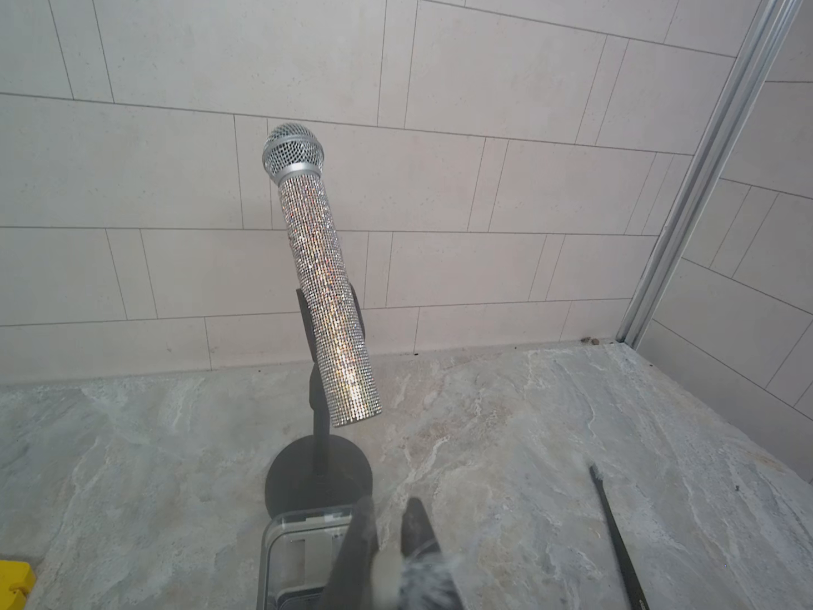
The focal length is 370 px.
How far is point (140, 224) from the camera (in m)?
0.449
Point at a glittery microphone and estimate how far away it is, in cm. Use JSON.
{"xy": [292, 156], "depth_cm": 28.8}
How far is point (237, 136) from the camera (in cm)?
43.4
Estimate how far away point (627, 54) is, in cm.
50.6
